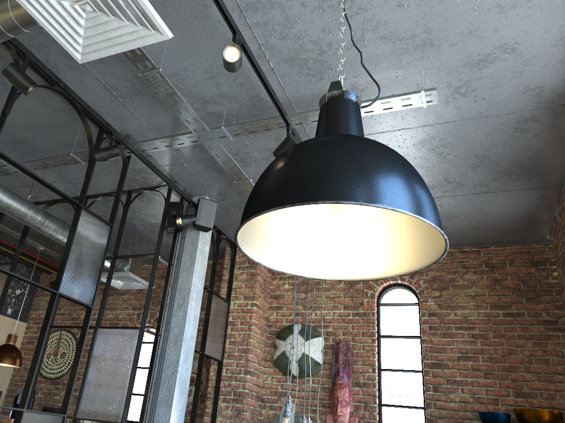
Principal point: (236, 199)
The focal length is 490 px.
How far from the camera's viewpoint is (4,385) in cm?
623

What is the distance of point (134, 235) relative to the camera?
542 cm

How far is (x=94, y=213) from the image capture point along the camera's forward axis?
3320 millimetres

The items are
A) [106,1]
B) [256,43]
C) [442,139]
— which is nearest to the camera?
[106,1]

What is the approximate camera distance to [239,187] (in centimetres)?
413

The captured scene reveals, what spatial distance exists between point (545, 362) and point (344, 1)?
3773 mm

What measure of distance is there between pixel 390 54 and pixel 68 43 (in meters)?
1.63

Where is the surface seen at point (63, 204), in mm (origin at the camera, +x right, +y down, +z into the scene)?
(-1723, 51, 4855)

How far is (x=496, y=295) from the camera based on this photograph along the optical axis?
437 cm

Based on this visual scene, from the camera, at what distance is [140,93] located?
3132mm

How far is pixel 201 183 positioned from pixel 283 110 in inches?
56.6

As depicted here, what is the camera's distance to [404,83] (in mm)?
2779

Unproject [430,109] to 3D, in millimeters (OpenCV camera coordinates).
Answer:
(1178, -545, 2950)

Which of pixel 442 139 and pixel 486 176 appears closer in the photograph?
pixel 442 139

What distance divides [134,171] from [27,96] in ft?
3.53

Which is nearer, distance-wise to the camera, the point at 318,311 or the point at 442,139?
the point at 442,139

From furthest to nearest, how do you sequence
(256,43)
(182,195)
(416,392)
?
1. (416,392)
2. (182,195)
3. (256,43)

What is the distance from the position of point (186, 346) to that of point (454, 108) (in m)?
2.56

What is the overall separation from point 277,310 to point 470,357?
1867mm

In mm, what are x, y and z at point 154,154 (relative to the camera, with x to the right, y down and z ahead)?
(-637, -348, 3794)

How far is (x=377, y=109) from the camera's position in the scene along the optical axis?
2790 millimetres

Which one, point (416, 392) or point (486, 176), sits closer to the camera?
point (486, 176)

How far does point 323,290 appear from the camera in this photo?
200 inches
